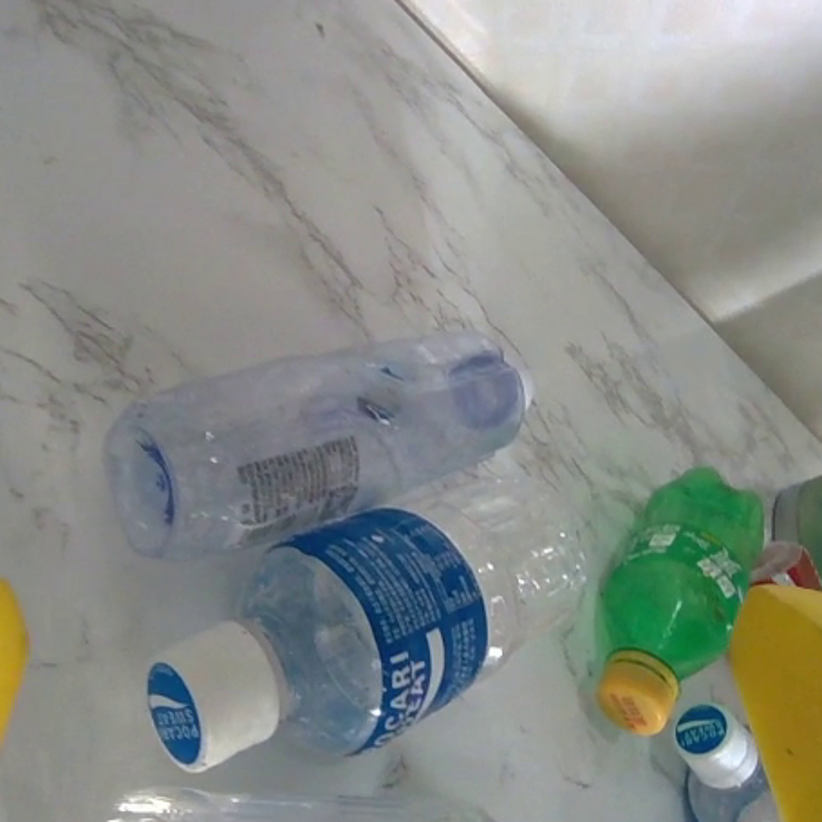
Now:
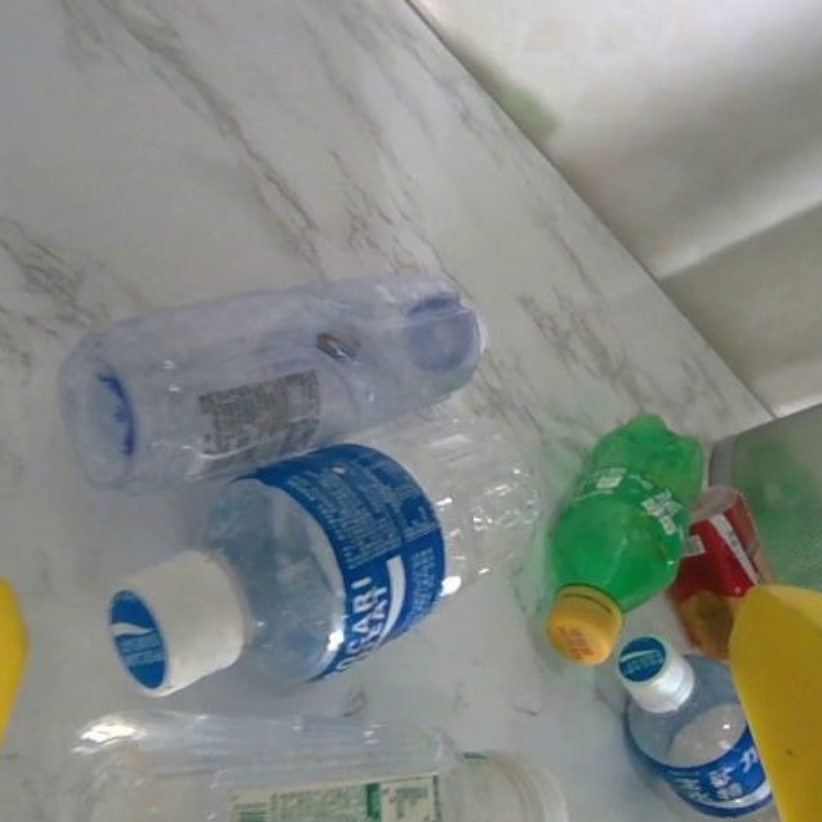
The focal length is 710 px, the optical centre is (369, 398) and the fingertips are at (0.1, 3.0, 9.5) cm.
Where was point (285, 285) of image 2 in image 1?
[326, 348]
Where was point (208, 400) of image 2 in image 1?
[247, 470]
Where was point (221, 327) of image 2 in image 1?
[261, 396]
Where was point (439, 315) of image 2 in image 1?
[482, 374]
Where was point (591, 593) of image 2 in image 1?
[644, 659]
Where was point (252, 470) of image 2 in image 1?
[290, 537]
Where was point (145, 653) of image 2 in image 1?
[180, 727]
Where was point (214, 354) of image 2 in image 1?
[253, 424]
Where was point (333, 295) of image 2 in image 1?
[373, 357]
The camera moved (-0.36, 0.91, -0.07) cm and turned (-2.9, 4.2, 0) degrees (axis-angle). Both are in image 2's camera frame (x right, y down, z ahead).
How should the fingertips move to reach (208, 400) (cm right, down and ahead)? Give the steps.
In image 1: (247, 470)
Lens distortion: small
With the camera's turn undone = (247, 470) rotated by (2.9, -4.2, 0) degrees = (193, 435)
Shift in y = 435 − 400 = 35 px
Pixels from centre = 435 − 398 = 37 px
Depth = (focal length × move down − pixels from centre × move ahead) / shift = (710 × 0.91 − 37 × (-0.07)) / 35 = (646.1 − (-2.59)) / 35 = 648.69 / 35 = 18.5 cm
Right of the camera = (x − centre x) × depth / focal length = (208 − 369) × 18.5 / 710 = -4.2 cm
Down from the camera = (y − centre y) × depth / focal length = (400 − 398) × 18.5 / 710 = 0.1 cm
Offset = (right, down, depth) − fingertips = (-4.2, 0.1, 18.5) − (0.1, 3.0, 9.5) = (-4.3, -2.9, 9.0) cm
Would closing now pinch that exact spot? no
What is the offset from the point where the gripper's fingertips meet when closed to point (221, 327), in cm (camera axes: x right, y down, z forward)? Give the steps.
In image 1: (261, 396)
Lens distortion: small
With the camera's turn undone = (261, 396) rotated by (2.9, -4.2, 0) degrees = (207, 360)
Shift in y = 360 − 327 = 33 px
Pixels from centre = 360 − 398 = -38 px
Depth = (focal length × move down − pixels from centre × move ahead) / shift = (710 × 0.91 − (-38) × (-0.07)) / 33 = (646.1 − 2.66) / 33 = 643.44 / 33 = 19.5 cm
Right of the camera = (x − centre x) × depth / focal length = (221 − 369) × 19.5 / 710 = -4.1 cm
Down from the camera = (y − centre y) × depth / focal length = (327 − 398) × 19.5 / 710 = -1.9 cm
Offset = (right, down, depth) − fingertips = (-4.1, -1.9, 19.5) − (0.1, 3.0, 9.5) = (-4.2, -4.9, 10.0) cm
Would closing now pinch that exact spot? no
